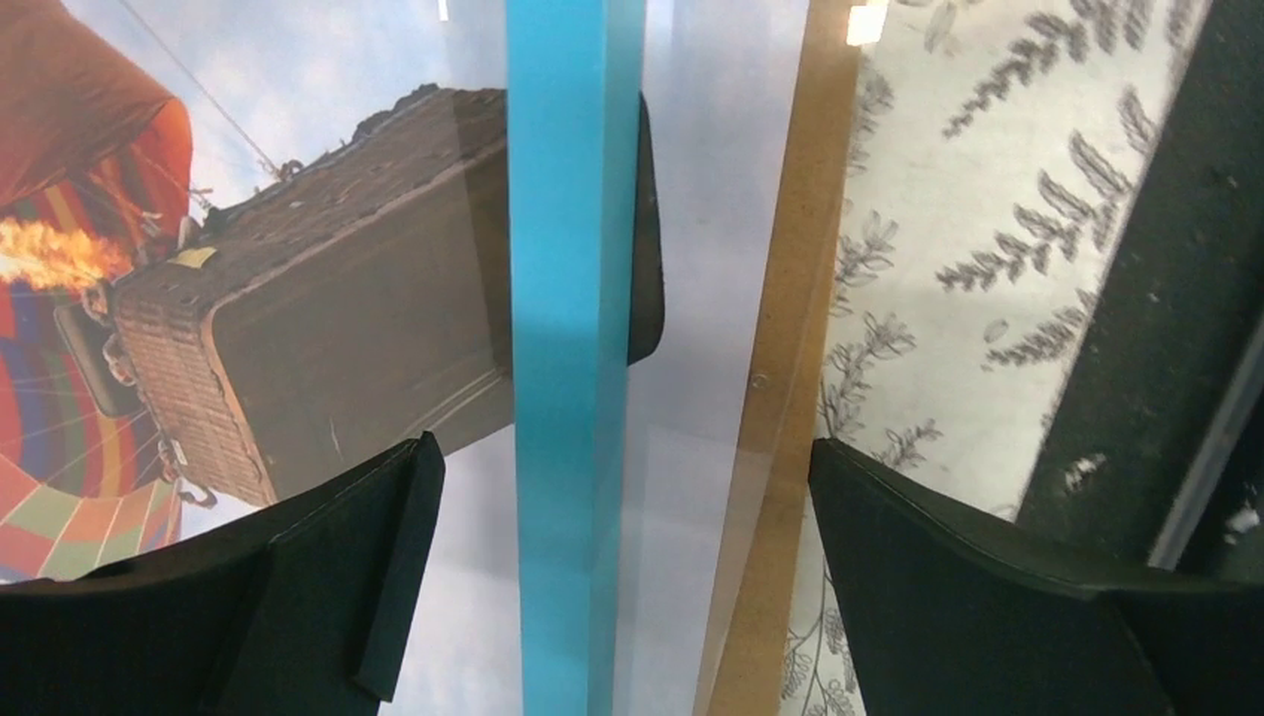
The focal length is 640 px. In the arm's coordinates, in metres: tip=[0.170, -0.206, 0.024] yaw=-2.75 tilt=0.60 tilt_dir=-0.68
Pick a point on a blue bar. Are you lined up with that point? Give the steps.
Blue bar: at (577, 38)
Spot straight below the gripper: (640, 426)
Offset right in the image ≈ -0.004 m
Offset up in the image ≈ 0.084 m
Image right, in the arm's axes = (cos(yaw), sin(yaw)) = (cos(-2.75), sin(-2.75)) = (-0.924, -0.382)
Image up, in the arm's axes = (-sin(yaw), cos(yaw)) = (0.382, -0.924)
Move = offset right × image right + offset up × image up = -0.004 × (-0.924, -0.382) + 0.084 × (0.382, -0.924) = (0.036, -0.076) m
Goal = tip + move = (0.170, -0.206) + (0.036, -0.076) = (0.206, -0.282) m
Length of the move = √(0.036² + (-0.076)²) = 0.084 m
Lined up (within 0.02 m)? 0.084 ≥ 0.02, so no
